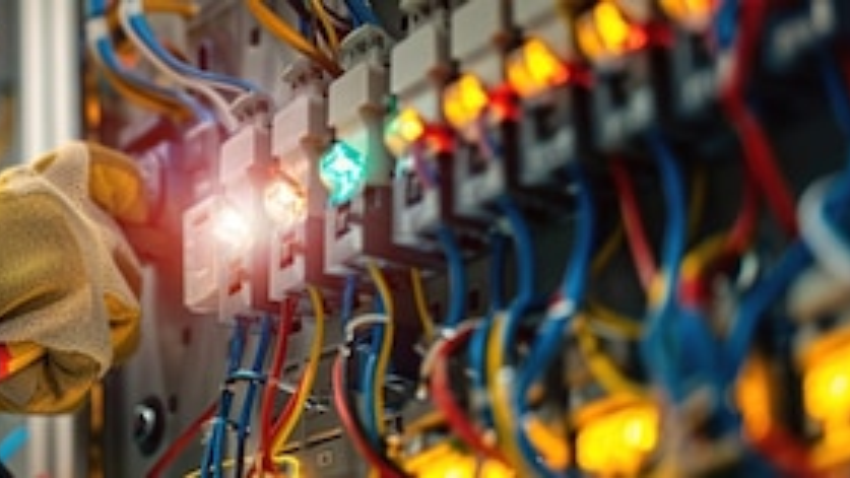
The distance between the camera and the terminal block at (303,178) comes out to 5.7 feet.
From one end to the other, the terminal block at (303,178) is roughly 0.4 feet.
